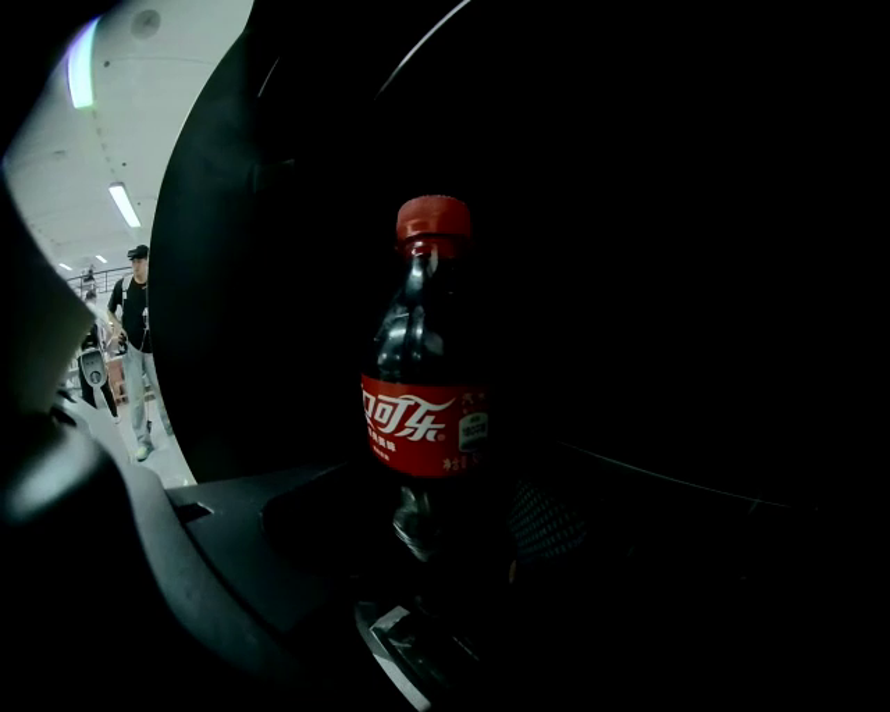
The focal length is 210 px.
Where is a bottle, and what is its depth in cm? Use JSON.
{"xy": [424, 378], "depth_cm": 6.9}
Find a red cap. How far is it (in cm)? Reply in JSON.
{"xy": [427, 213], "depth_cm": 6.8}
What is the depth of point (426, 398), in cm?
6.9
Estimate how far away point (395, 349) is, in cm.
7.1
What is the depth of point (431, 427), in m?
0.070
